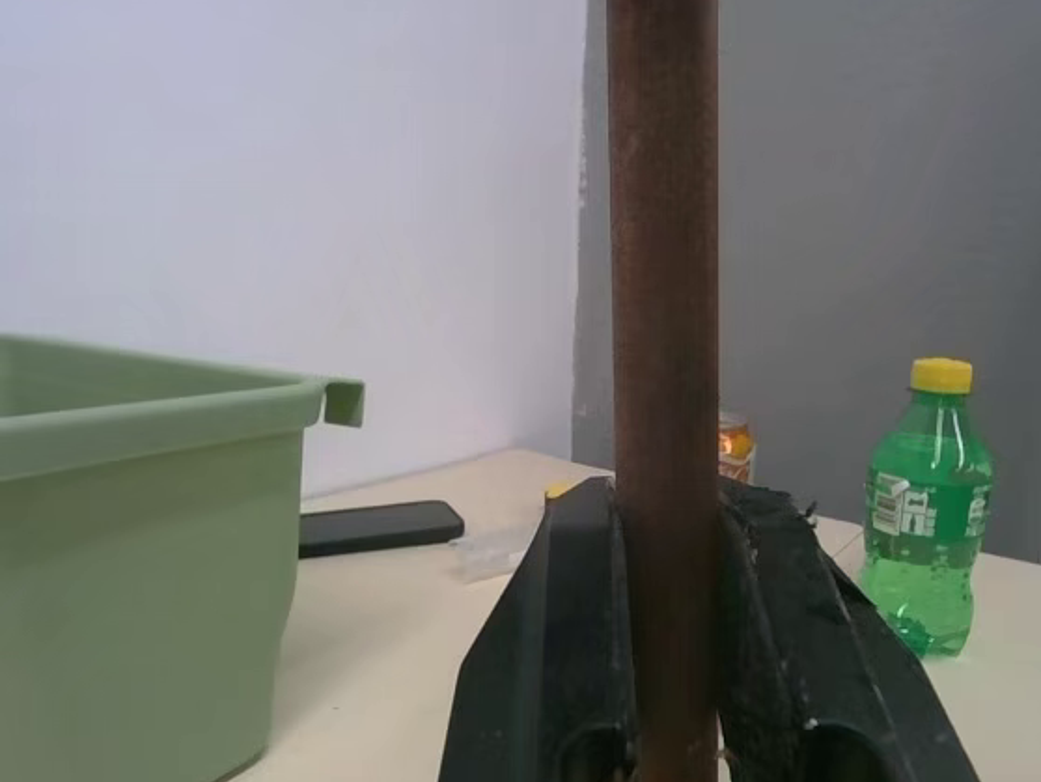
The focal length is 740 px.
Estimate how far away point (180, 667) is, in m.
0.252
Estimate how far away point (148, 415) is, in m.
0.211
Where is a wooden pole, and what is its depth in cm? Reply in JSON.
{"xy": [661, 21], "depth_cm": 7.4}
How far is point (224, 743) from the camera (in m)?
0.276
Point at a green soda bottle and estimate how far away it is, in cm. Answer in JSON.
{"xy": [929, 476], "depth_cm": 37.3}
